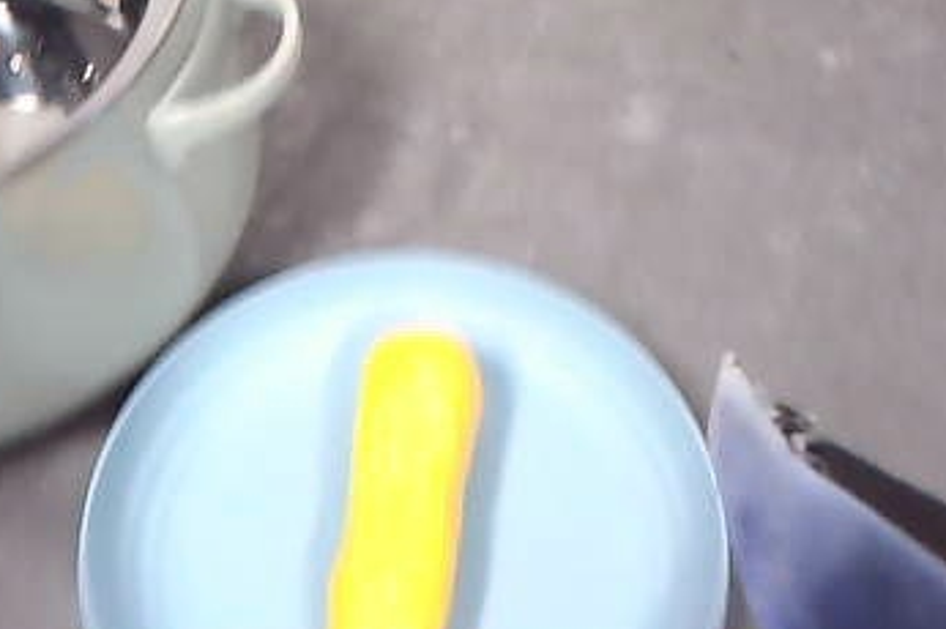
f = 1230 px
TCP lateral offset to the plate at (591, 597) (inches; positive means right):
3
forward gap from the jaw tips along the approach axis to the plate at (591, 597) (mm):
190
